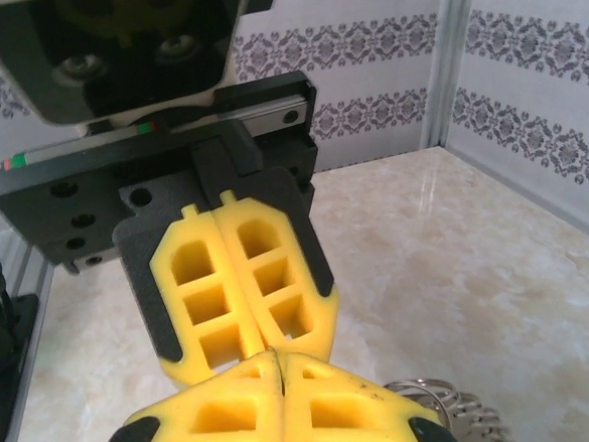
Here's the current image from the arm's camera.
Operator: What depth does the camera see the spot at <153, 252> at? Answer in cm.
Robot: 10.2
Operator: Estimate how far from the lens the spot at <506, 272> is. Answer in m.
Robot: 0.493
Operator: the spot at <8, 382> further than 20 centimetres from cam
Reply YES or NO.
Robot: YES
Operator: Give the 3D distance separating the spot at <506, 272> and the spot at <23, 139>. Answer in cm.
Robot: 70.7
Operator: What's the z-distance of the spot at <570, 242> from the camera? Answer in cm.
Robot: 53.4
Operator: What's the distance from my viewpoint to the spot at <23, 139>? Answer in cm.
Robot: 58.8
